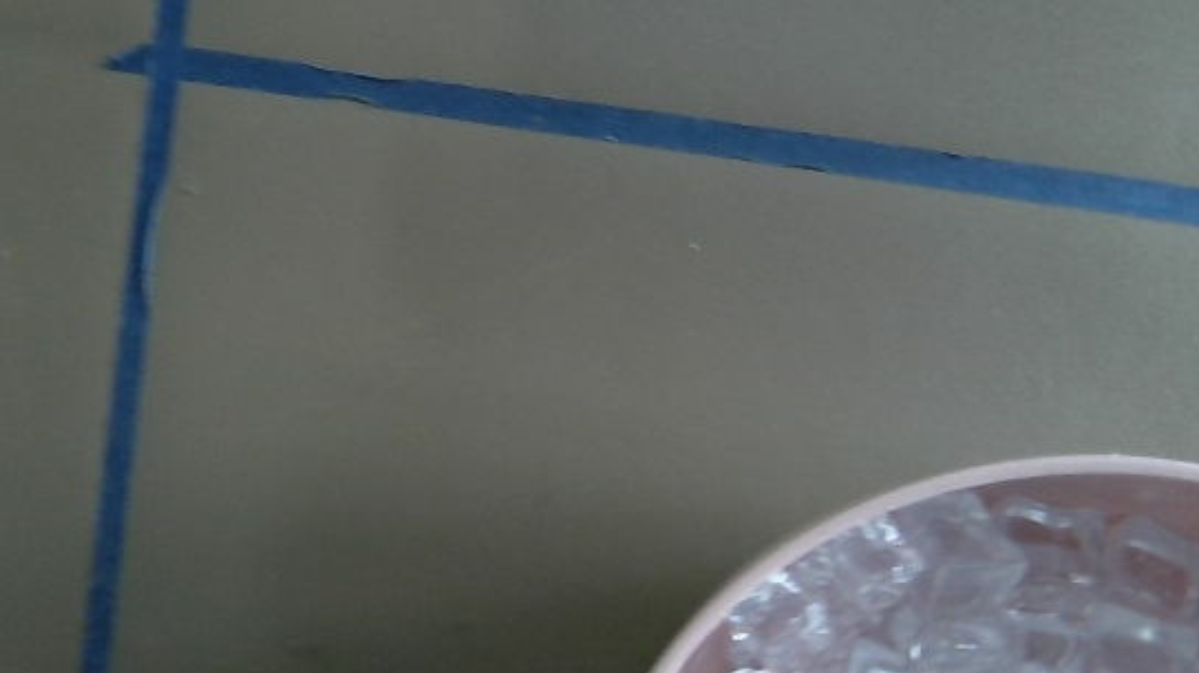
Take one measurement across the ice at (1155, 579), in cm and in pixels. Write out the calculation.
Real size ≈ 1.9 cm
Opposite edges: (1142, 609), (1175, 535)
Size in the image = √((1175 − 1142)² + (609 − 535)²) = 81 px
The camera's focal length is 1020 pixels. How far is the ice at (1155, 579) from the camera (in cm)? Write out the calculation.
Depth = focal length × real size / size in the image = 1020 × 1.9 / 81 = 23.9 cm
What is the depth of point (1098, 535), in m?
0.240
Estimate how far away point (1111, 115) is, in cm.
27.6
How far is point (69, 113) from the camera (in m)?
0.316
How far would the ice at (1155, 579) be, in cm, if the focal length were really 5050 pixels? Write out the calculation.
Depth = focal length × real size / size in the image = 5050 × 1.9 / 81 = 118.5 cm
